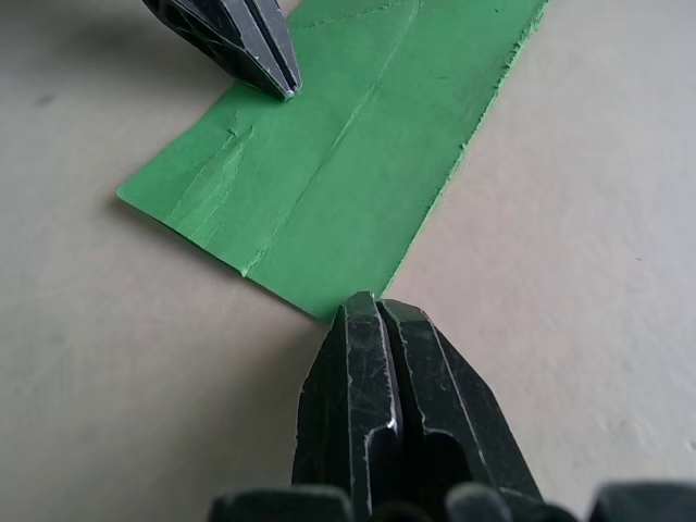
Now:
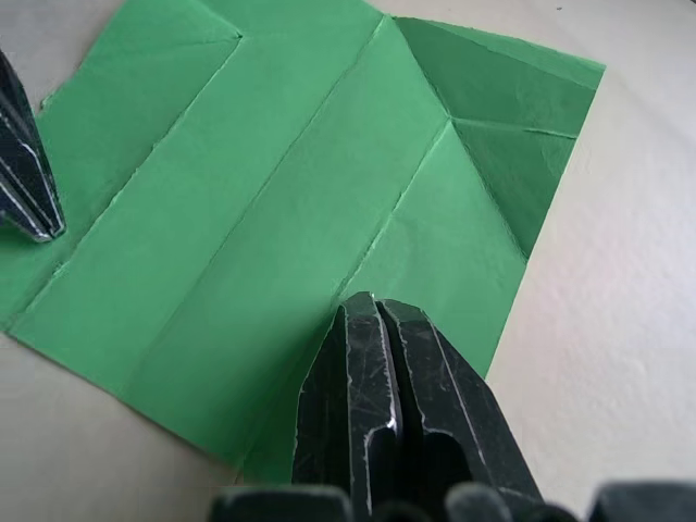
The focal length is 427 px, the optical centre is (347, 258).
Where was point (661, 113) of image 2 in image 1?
out of view
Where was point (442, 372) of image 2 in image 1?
on the gripper
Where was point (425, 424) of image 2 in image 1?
on the gripper
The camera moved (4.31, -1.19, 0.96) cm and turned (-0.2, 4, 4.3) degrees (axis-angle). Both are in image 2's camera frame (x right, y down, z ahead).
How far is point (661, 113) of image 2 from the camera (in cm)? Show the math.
Match in image 1: out of view, so can't triangulate
Depth ≈ 13.0 cm
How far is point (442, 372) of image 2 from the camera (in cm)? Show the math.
Match in image 1: it moves with the camera, so can't triangulate
Depth ≈ 6.6 cm
